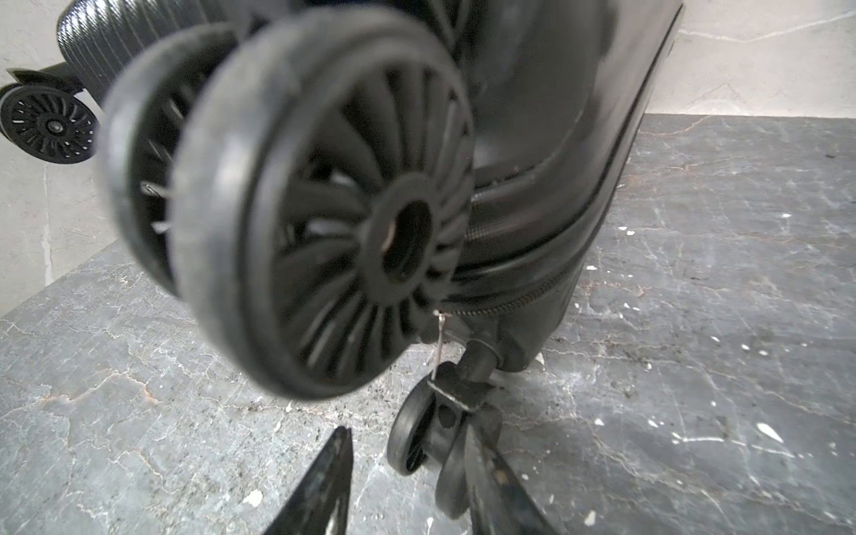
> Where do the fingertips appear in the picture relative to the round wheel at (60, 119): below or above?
Below.
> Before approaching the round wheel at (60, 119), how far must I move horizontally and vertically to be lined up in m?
0.262 m to the left, then 0.081 m up.
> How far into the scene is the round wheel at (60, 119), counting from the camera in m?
0.220 m.
